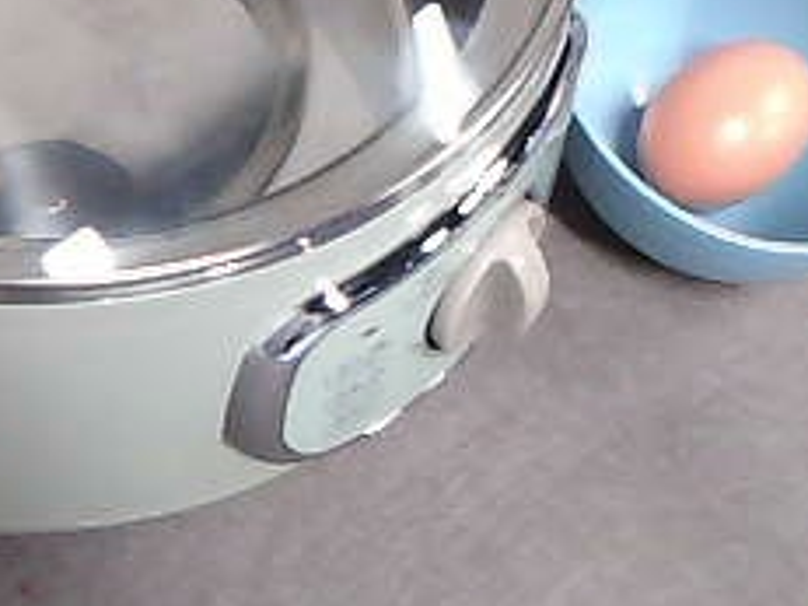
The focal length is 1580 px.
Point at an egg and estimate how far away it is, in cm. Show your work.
Position in the image: (732, 124)
Edges: (696, 58), (762, 190)
Span in the image = sqrt((762 - 696)**2 + (190 - 58)**2) = 148 px
Actual span ~ 4.3 cm
Distance = focal length * actual span / span in the image = 1580 * 4.3 / 148 = 45.9 cm
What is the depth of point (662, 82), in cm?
47.4
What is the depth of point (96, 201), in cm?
40.3
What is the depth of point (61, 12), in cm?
41.6
